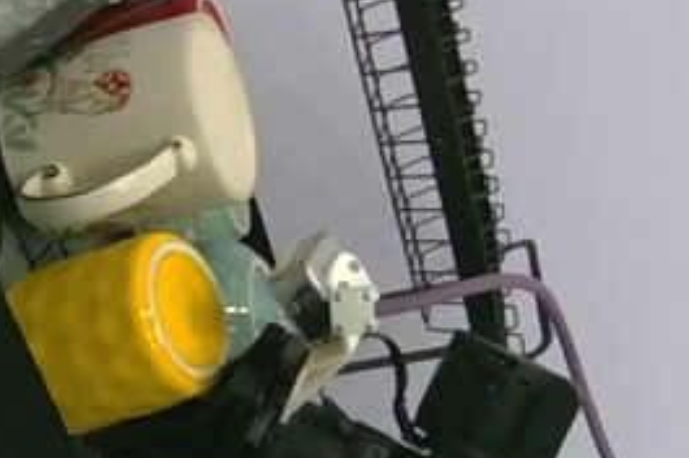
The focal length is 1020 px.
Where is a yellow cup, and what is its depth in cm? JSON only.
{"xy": [120, 323], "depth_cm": 47.1}
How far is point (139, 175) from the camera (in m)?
0.481
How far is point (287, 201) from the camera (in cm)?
91.2
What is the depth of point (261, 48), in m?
0.941
